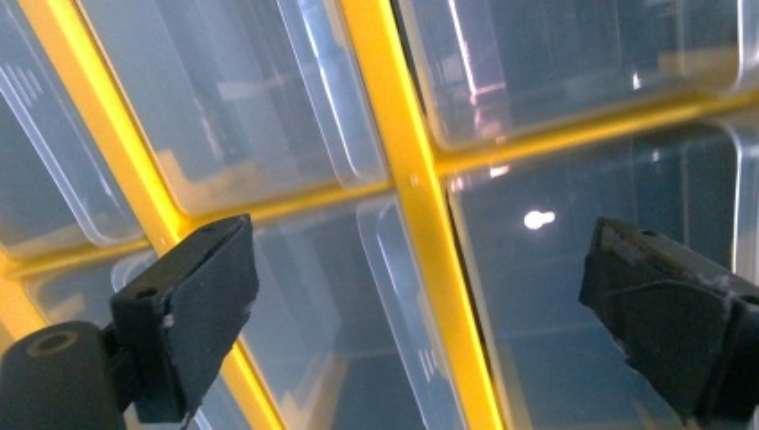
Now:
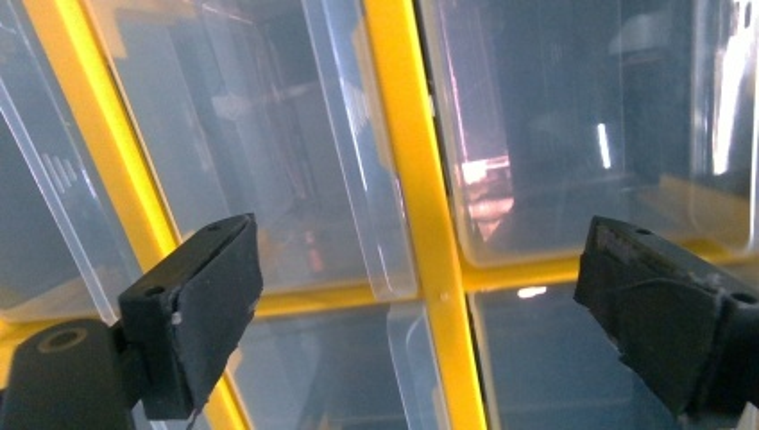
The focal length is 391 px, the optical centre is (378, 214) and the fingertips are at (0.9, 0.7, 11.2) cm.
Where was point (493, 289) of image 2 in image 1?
[468, 170]
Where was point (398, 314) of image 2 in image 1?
[369, 207]
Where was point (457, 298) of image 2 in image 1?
[429, 182]
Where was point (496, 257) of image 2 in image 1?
[470, 138]
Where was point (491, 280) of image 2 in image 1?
[466, 162]
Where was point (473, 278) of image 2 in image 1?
[446, 162]
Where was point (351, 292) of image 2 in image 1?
[323, 191]
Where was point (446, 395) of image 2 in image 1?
[431, 301]
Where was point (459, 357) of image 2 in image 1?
[437, 247]
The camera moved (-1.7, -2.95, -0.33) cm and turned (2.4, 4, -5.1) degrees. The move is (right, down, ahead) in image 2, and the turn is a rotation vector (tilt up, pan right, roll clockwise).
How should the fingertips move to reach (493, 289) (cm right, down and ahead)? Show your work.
Same point in image 1: (468, 170)
Lens distortion: small
Corrected for the turn = (468, 170) rotated by (-2.4, -4, 5.1) degrees = (442, 194)
Shift in y = 194 - 289 = -95 px
Pixels from centre = 194 - 214 = -20 px
Depth = (focal length * move down - pixels from centre * move ahead) / shift = (391 * (-2.95) - (-20) * (-0.33)) / (-95) = (-1153.45 - 6.6) / (-95) = -1160.05 / (-95) = 12.2 cm
Right of the camera = (x - centre x) * depth / focal length = (493 - 378) * 12.2 / 391 = 3.6 cm
Down from the camera = (y - centre y) * depth / focal length = (289 - 214) * 12.2 / 391 = 2.3 cm
Offset = (right, down, depth) - fingertips = (3.6, 2.3, 12.2) - (0.9, 0.7, 11.2) = (2.7, 1.6, 1.0) cm
Between the fingers? no
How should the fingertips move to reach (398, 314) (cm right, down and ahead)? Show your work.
Same point in image 1: (369, 207)
Lens distortion: small
Corrected for the turn = (369, 207) rotated by (-2.4, -4, 5.1) degrees = (342, 221)
Shift in y = 221 - 314 = -93 px
Pixels from centre = 221 - 214 = 7 px
Depth = (focal length * move down - pixels from centre * move ahead) / shift = (391 * (-2.95) - 7 * (-0.33)) / (-93) = (-1153.45 - (-2.31)) / (-93) = -1151.14 / (-93) = 12.4 cm
Right of the camera = (x - centre x) * depth / focal length = (398 - 378) * 12.4 / 391 = 0.6 cm
Down from the camera = (y - centre y) * depth / focal length = (314 - 214) * 12.4 / 391 = 3.2 cm
Offset = (right, down, depth) - fingertips = (0.6, 3.2, 12.4) - (0.9, 0.7, 11.2) = (-0.3, 2.5, 1.2) cm
Between the fingers? no
